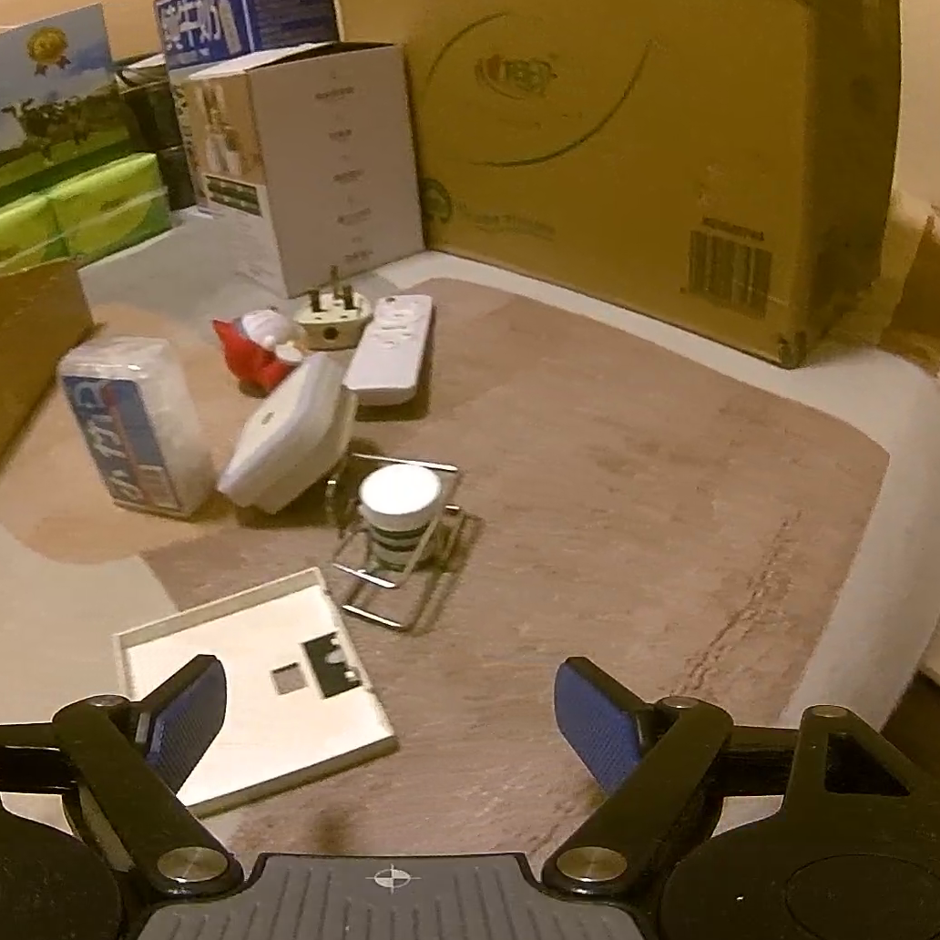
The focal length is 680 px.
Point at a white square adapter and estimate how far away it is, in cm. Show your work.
Pixel: (293, 444)
Edge pixels: (235, 505), (343, 382)
Span in the image = √((343 − 235)² + (505 − 382)²) = 164 px
Physical span ≈ 7.2 cm
Depth = focal length × physical span ÷ span in the image = 680 × 7.2 ÷ 164 = 29.9 cm
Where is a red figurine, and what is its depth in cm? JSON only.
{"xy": [257, 349], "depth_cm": 37.1}
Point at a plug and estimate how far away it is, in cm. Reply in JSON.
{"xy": [334, 317], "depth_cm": 42.1}
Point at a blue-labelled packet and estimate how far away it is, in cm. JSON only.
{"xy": [134, 440], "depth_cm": 28.6}
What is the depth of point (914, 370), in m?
0.335
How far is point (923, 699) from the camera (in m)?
0.662
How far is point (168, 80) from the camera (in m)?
0.671
